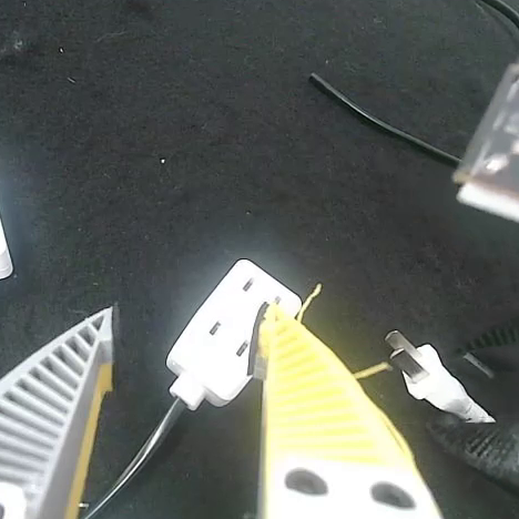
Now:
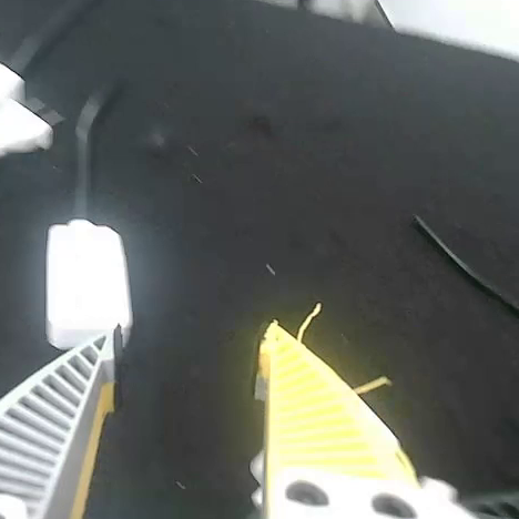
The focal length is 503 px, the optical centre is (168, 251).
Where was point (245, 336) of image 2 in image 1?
[146, 236]
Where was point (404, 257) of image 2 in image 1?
[304, 120]
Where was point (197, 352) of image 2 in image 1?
[97, 262]
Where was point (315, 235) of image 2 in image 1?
[208, 116]
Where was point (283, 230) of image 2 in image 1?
[173, 117]
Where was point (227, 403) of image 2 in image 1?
[136, 305]
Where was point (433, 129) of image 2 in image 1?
out of view
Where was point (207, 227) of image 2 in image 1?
[90, 131]
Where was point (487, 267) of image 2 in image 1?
[390, 112]
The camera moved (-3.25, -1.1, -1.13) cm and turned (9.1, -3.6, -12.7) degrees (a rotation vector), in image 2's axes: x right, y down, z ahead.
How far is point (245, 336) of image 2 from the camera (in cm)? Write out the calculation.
Match in image 1: (146, 236)
Lens distortion: small
Without the rotation = (146, 236) rotated by (-9.1, 3.6, 12.7) degrees = (172, 315)
Parallax in x = 172 − 245 = -73 px
Pixels from centre = 172 − 168 = 4 px
Depth = (focal length × move right − pixels from centre × move ahead) ÷ parallax = (503 × (-3.25) − 4 × (-1.13)) ÷ (-73) = (-1634.75 − (-4.52)) ÷ (-73) = -1630.23 ÷ (-73) = 22.3 cm
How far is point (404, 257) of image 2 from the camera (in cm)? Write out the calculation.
Match in image 1: (304, 120)
Lens distortion: small
Without the rotation = (304, 120) rotated by (-9.1, 3.6, 12.7) degrees = (352, 236)
Parallax in x = 352 − 404 = -52 px
Pixels from centre = 352 − 168 = 184 px
Depth = (focal length × move right − pixels from centre × move ahead) ÷ parallax = (503 × (-3.25) − 184 × (-1.13)) ÷ (-52) = (-1634.75 − (-207.92)) ÷ (-52) = -1426.83 ÷ (-52) = 27.4 cm
